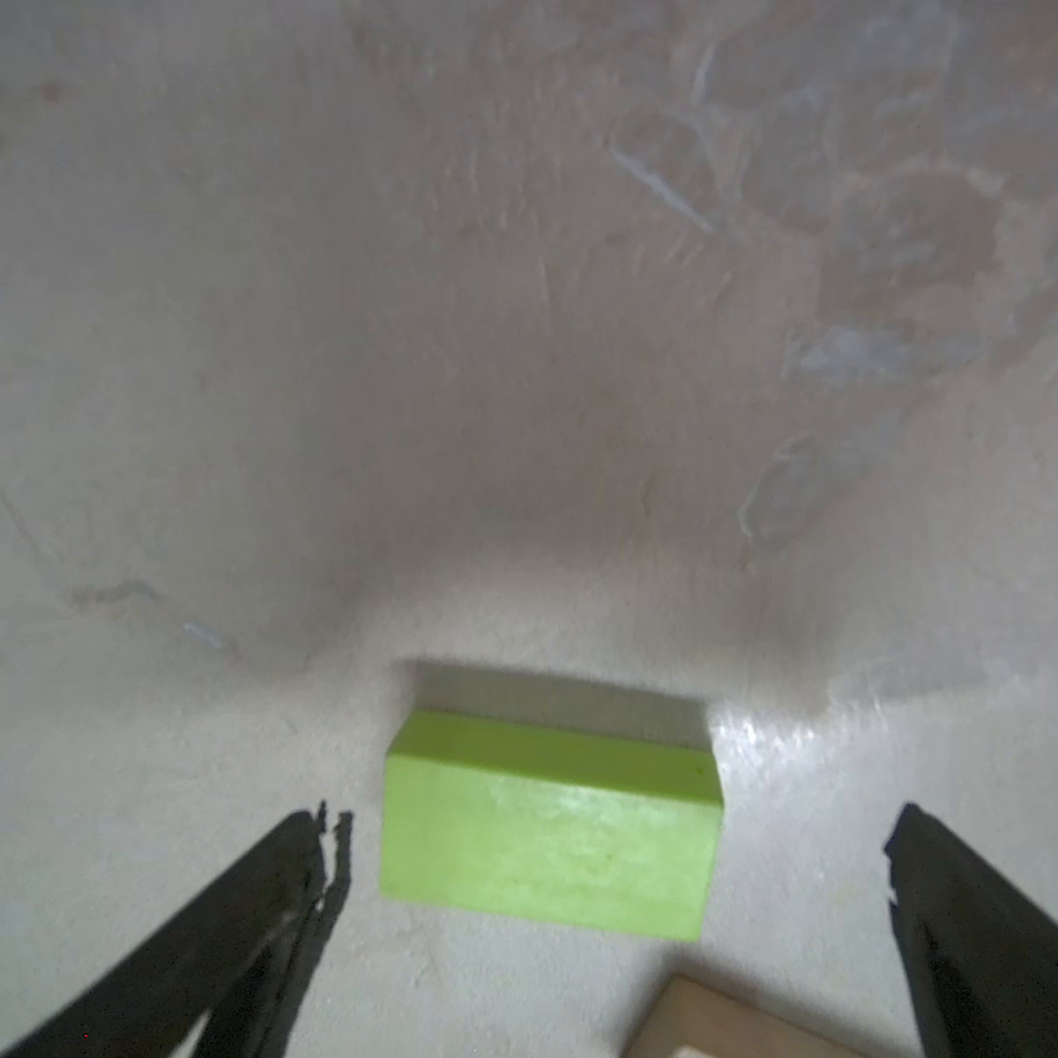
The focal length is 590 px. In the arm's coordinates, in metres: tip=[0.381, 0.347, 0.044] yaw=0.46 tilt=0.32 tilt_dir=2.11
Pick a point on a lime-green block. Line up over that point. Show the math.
Lime-green block: pixel (545, 824)
Going straight down, the gripper lands at: (613, 821)
Offset right in the picture: about -0.013 m
Offset up in the picture: about 0.000 m
Picture right, in the arm's axes = (cos(yaw), sin(yaw)) = (cos(0.46), sin(0.46)) = (0.896, 0.444)
Picture up, in the arm's axes = (-sin(yaw), cos(yaw)) = (-0.444, 0.896)
Move = offset right * picture right + offset up * picture up = -0.013 * (0.896, 0.444) + 0.000 * (-0.444, 0.896) = (-0.012, -0.006) m
Target = tip + move = (0.381, 0.347) + (-0.012, -0.006) = (0.369, 0.341) m
Distance to move = sqrt((-0.012)^2 + (-0.006)^2) = 0.013 m
Lined up already (within 0.02 m)? 0.013 < 0.02, so yes
